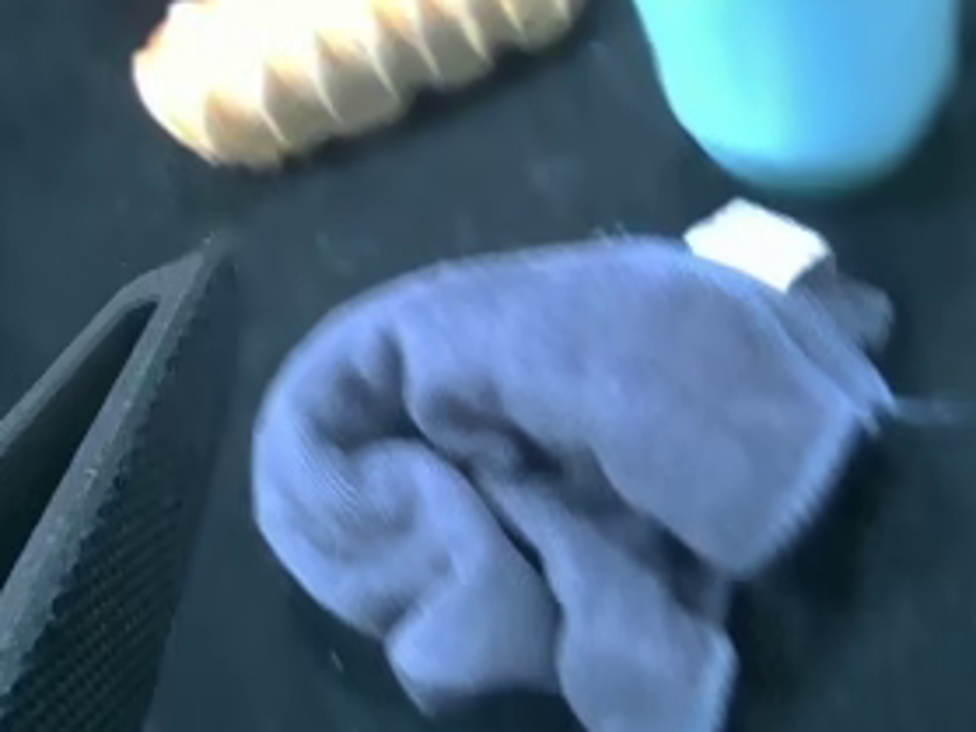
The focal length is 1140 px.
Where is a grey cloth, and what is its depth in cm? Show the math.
Pixel: (540, 495)
Edge pixels: (276, 372), (789, 548)
Apparent size = sqrt((789 - 276)^2 + (548 - 372)^2) = 542 px
True size: about 11.9 cm
Distance from the camera = focal length * true size / apparent size = 1140 * 11.9 / 542 = 25.0 cm
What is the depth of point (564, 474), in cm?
24.7
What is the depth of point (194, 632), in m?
0.294
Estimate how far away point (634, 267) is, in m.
0.241
